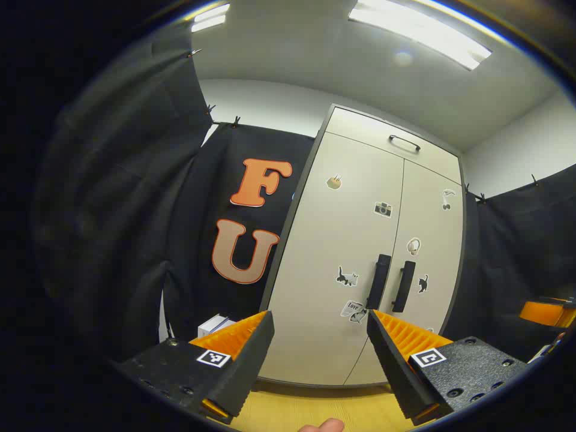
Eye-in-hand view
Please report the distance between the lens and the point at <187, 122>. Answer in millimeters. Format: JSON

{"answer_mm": 771}

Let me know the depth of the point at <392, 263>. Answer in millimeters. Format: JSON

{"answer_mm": 397}

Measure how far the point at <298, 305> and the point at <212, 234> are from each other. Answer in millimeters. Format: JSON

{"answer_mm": 716}

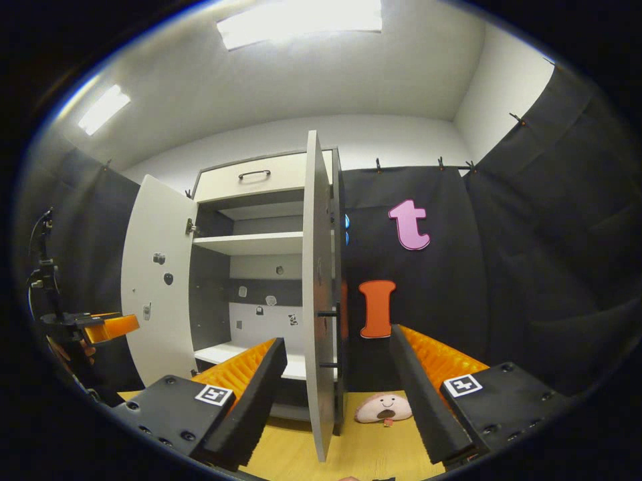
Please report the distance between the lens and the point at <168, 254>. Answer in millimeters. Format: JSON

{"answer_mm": 465}

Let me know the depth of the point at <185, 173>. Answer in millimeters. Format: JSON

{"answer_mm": 1841}

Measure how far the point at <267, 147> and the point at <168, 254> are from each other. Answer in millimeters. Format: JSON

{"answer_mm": 1626}

